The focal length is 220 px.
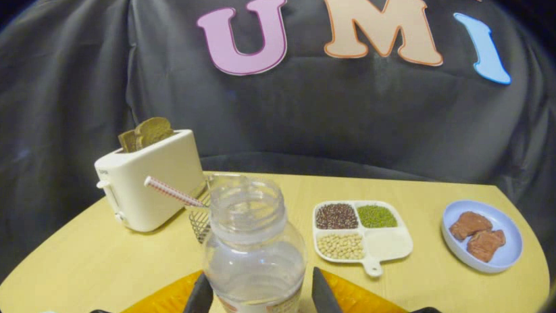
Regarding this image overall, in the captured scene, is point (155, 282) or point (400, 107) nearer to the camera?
point (155, 282)

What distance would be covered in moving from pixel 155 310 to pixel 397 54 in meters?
0.683

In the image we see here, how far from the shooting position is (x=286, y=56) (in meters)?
0.574

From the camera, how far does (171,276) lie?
261mm

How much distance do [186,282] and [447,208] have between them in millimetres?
437

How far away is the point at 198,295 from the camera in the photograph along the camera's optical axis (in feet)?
0.304

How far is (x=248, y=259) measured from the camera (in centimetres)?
9.9

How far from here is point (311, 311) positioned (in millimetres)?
197

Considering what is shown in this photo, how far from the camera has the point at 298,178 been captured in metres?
0.505

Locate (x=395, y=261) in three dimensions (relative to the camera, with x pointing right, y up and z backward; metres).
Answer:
(0.177, -0.167, -0.257)

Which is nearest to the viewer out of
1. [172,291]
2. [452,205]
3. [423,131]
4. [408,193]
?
[172,291]

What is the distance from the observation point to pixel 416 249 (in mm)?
270

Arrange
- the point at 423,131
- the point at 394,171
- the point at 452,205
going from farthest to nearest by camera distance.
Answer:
the point at 394,171 → the point at 423,131 → the point at 452,205

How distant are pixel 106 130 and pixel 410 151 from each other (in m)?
1.102

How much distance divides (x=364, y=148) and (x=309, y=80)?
0.267 m

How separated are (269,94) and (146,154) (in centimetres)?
40.9

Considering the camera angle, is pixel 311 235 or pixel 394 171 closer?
pixel 311 235

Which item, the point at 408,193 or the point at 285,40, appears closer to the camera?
the point at 408,193

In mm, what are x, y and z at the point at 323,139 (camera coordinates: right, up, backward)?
(133, 59, -645)

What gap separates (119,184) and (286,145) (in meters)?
0.490

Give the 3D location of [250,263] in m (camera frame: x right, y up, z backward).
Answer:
(-0.013, -0.062, -0.099)

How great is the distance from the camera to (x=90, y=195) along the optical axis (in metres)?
0.657

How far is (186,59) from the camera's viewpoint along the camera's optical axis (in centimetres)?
67.0
